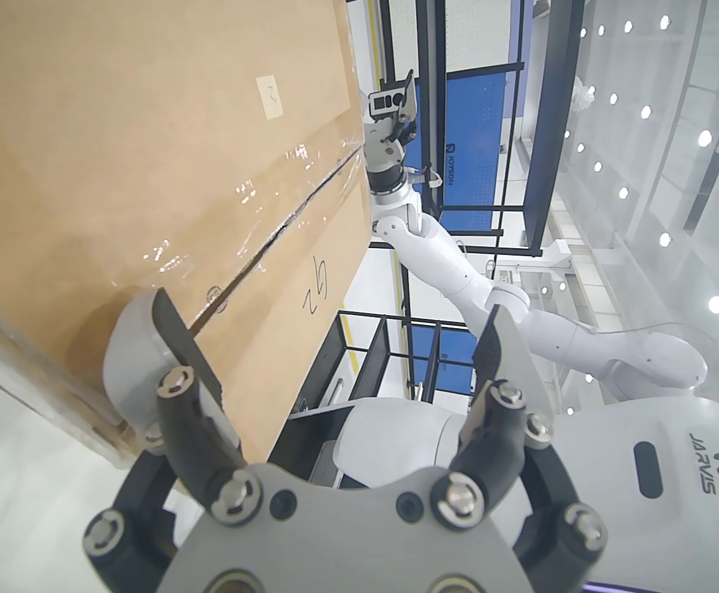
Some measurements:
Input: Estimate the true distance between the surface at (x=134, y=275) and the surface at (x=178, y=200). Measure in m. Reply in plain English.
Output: A string stretched from the surface at (x=134, y=275) to the surface at (x=178, y=200) would measure 0.036 m.
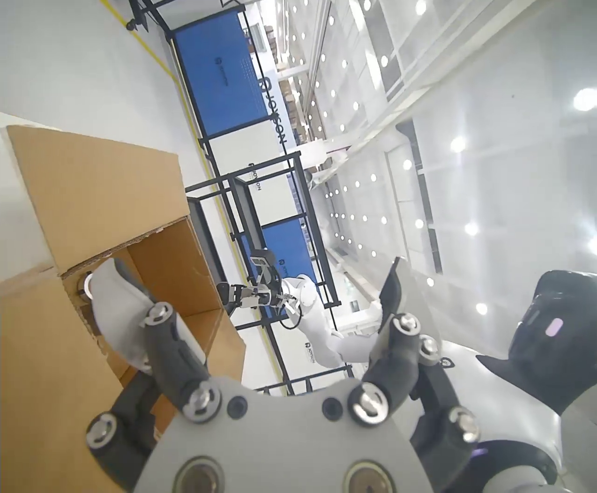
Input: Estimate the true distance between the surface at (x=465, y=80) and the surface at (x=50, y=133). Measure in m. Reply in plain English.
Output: A string stretched from the surface at (x=465, y=80) to the surface at (x=50, y=133) would measure 5.349 m.
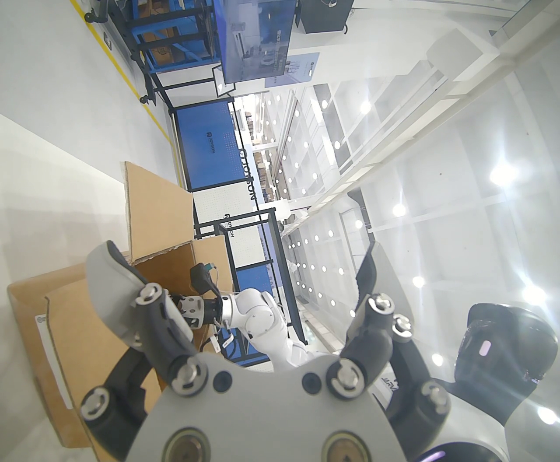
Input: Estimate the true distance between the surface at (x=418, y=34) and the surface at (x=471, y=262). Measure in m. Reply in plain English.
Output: A string stretched from the surface at (x=418, y=34) to the surface at (x=471, y=262) would measure 3.918 m.
